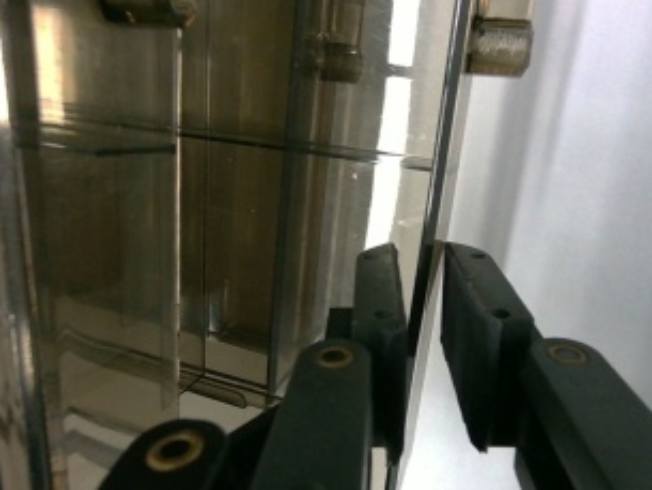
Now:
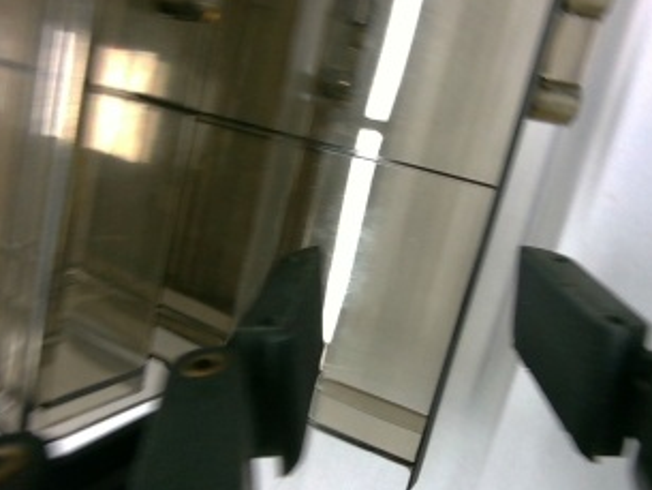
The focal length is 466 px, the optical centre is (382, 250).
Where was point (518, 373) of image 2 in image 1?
hidden
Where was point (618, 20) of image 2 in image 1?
out of view
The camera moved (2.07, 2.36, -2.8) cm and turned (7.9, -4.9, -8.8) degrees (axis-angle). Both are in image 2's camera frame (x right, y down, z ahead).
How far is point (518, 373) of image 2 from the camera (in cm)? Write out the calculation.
Same point in image 1: hidden, so can't triangulate
Depth: about 16.5 cm
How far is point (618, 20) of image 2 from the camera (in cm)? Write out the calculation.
Same point in image 1: out of view, so can't triangulate
Depth: about 14.7 cm
